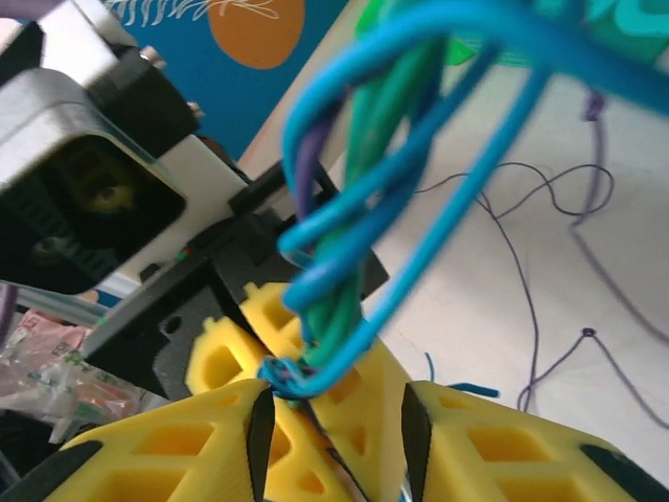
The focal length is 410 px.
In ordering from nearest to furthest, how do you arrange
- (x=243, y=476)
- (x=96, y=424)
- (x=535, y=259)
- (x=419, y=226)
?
1. (x=243, y=476)
2. (x=535, y=259)
3. (x=419, y=226)
4. (x=96, y=424)

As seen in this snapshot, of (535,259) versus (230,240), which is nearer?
(230,240)

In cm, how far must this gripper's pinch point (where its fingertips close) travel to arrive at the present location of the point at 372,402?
1.2

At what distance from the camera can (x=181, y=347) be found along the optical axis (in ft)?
0.399

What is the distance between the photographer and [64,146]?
81mm

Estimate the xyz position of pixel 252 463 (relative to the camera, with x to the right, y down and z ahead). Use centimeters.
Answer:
(-1.5, 3.9, 7.4)

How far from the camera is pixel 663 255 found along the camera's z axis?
27.0 centimetres

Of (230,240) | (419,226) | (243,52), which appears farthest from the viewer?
(243,52)

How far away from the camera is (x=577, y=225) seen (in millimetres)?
326

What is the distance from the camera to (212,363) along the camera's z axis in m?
0.114

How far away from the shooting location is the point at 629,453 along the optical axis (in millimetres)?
235

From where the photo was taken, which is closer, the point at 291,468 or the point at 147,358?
the point at 291,468

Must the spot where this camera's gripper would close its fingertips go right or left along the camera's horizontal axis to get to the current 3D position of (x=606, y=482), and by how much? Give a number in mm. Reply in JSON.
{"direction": "right", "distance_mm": 36}

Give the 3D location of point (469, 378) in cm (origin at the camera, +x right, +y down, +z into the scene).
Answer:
(11.2, 10.4, 33.4)

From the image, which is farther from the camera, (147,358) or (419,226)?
(419,226)

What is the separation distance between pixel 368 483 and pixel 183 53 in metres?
0.694

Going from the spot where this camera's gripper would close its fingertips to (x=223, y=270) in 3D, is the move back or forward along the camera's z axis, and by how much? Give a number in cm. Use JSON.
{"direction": "forward", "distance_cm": 3.3}

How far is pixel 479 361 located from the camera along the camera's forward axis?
0.334m

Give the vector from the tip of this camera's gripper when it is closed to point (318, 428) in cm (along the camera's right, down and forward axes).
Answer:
(-0.5, 1.0, 0.8)

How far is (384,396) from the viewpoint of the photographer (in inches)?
4.01

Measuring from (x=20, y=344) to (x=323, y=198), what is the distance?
104.9 centimetres

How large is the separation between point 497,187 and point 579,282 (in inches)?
5.46

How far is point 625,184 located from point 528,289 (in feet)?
0.350

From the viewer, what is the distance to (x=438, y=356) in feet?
1.207

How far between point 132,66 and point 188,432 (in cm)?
7.8

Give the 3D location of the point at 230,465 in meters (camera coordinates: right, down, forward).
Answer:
(-0.015, 0.032, 0.061)

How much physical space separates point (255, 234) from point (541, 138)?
36.2 cm
